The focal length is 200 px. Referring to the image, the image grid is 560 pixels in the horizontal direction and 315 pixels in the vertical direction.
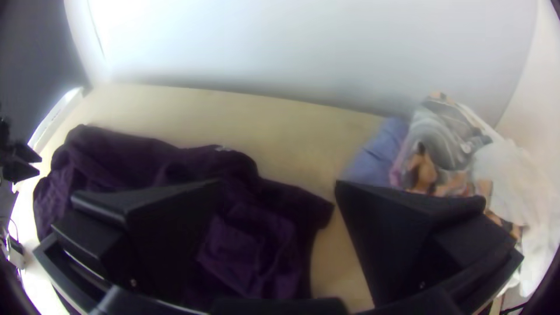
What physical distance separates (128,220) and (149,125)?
36.7cm

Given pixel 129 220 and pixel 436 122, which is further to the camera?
pixel 436 122

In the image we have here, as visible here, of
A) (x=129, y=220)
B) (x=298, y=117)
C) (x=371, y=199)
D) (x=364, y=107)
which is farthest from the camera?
(x=364, y=107)

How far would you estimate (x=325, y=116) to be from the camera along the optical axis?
1.088ft

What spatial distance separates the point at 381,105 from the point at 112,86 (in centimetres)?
84.6

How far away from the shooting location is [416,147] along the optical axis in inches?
5.37

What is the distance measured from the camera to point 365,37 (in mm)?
403

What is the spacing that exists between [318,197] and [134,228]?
7.52 inches

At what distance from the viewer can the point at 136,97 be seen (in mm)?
412

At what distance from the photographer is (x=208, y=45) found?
1.792 ft

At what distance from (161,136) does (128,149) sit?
0.069 meters

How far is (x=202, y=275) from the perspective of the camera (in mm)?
150

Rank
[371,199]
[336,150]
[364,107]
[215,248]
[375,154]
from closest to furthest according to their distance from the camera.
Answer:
1. [371,199]
2. [215,248]
3. [375,154]
4. [336,150]
5. [364,107]

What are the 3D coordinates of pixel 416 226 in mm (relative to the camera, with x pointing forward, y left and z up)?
(46, -42, -28)

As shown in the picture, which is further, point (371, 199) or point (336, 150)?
point (336, 150)

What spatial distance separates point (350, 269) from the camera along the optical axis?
0.168 metres

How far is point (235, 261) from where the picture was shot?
0.141 m

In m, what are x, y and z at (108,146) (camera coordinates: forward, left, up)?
(0.270, 0.319, -0.023)

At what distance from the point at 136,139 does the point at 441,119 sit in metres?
0.447

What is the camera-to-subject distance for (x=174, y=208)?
64 millimetres

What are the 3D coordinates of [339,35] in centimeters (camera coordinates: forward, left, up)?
(42.0, -14.0, 23.3)

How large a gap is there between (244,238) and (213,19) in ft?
1.820

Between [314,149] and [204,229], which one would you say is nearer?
[204,229]
